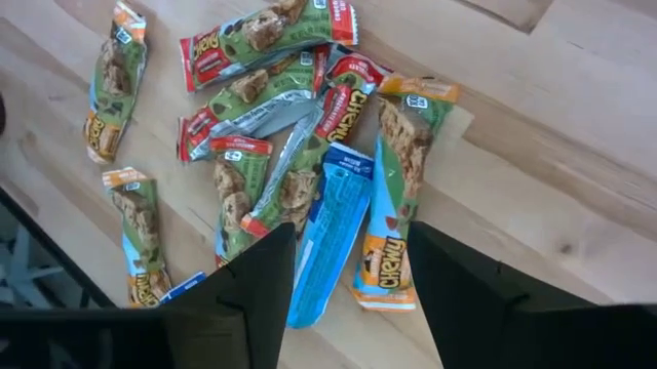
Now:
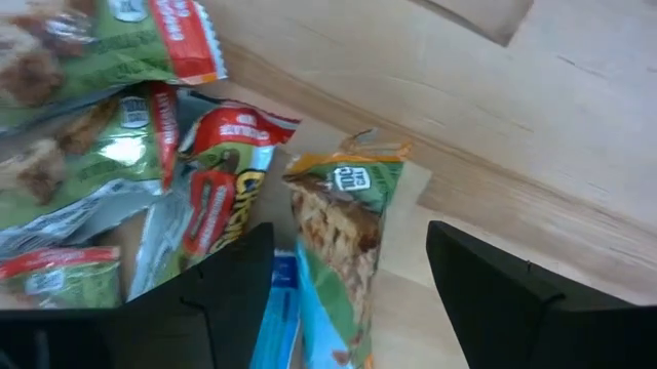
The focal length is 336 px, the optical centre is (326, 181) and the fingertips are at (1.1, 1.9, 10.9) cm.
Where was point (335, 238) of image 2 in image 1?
[400, 132]
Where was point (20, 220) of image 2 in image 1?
[233, 116]
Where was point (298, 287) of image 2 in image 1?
[373, 177]
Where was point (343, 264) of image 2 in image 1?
[402, 151]
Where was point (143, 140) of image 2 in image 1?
[307, 71]
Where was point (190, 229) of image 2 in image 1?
[320, 121]
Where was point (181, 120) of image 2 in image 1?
[328, 62]
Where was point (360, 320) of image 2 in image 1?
[408, 195]
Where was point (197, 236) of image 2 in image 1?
[323, 125]
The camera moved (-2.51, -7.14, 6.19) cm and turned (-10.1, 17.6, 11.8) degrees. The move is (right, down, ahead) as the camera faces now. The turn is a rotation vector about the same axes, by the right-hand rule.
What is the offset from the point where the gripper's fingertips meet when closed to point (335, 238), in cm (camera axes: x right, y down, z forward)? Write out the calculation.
In image 1: (400, 132)
Lens distortion: small
Corrected for the turn = (400, 132) rotated by (10.1, -17.6, -11.8) degrees = (279, 66)
Shift in y = 66 − 238 = -172 px
Pixels from centre = 66 − 181 = -115 px
Depth = (focal length × move down − pixels from centre × move ahead) ÷ shift = (336 × (-7.14) − (-115) × 6.19) ÷ (-172) = (-2399.04 − (-711.85)) ÷ (-172) = -1687.19 ÷ (-172) = 9.8 cm
Right of the camera = (x − centre x) × depth ÷ focal length = (335 − 326) × 9.8 ÷ 336 = 0.3 cm
Down from the camera = (y − centre y) × depth ÷ focal length = (238 − 181) × 9.8 ÷ 336 = 1.7 cm
Offset = (right, down, depth) − fingertips = (0.3, 1.7, 9.8) − (1.1, 1.9, 10.9) = (-0.8, -0.2, -1.1) cm
Would closing now pinch that exact spot? yes
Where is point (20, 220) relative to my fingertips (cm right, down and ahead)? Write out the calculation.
In image 1: (233, 116)
Lens distortion: small
Corrected for the turn = (233, 116) rotated by (10.1, -17.6, -11.8) degrees = (77, 73)
Shift in y = 73 − 220 = -147 px
Pixels from centre = 73 − 181 = -108 px
Depth = (focal length × move down − pixels from centre × move ahead) ÷ shift = (336 × (-7.14) − (-108) × 6.19) ÷ (-147) = (-2399.04 − (-668.52)) ÷ (-147) = -1730.52 ÷ (-147) = 11.8 cm
Right of the camera ≈ -10.9 cm
Down from the camera ≈ 1.4 cm
Offset = (right, down, depth) − fingertips = (-10.9, 1.4, 11.8) − (1.1, 1.9, 10.9) = (-12.0, -0.5, 0.9) cm
Would closing now pinch that exact spot? no
